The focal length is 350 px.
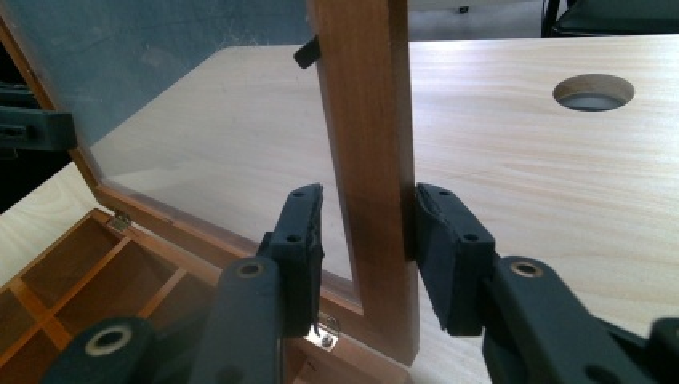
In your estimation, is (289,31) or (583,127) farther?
(583,127)

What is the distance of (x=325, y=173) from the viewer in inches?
3.72

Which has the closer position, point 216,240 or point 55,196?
point 216,240

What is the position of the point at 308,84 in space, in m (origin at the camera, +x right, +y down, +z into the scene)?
(-0.007, -0.026, 0.085)

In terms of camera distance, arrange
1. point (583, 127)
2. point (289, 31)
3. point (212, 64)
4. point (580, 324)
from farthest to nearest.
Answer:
point (583, 127) → point (212, 64) → point (289, 31) → point (580, 324)

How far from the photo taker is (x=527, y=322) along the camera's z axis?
0.183ft

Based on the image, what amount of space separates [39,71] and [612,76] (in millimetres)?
404

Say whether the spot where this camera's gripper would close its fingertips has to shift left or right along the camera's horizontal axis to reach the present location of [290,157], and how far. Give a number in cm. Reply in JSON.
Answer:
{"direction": "left", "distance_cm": 2.3}

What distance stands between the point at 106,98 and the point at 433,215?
19.3cm

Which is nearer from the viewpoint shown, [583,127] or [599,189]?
[599,189]

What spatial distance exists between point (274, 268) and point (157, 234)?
0.177 meters

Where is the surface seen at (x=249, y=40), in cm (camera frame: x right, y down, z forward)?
(-2.4, -4.0, 9.2)

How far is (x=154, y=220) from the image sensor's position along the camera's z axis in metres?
0.208

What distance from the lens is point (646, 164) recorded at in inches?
8.15

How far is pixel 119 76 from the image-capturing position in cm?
17.3

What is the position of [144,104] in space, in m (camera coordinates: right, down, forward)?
(-0.096, -0.043, 0.171)

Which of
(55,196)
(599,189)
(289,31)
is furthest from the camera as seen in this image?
(55,196)

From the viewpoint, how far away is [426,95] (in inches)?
12.77

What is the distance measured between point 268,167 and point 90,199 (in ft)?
1.195

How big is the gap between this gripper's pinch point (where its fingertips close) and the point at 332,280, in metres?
0.030

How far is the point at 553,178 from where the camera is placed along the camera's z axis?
220 millimetres

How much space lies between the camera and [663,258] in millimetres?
170

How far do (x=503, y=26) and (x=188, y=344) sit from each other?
1966 millimetres

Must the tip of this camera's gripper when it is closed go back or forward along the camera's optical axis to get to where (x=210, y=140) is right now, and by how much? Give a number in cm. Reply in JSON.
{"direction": "forward", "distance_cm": 3.1}

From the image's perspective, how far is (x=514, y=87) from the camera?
294 millimetres

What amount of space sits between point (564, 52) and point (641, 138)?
0.123 meters

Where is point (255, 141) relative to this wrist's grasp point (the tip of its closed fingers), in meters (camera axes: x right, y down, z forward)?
(-0.036, -0.023, 0.003)
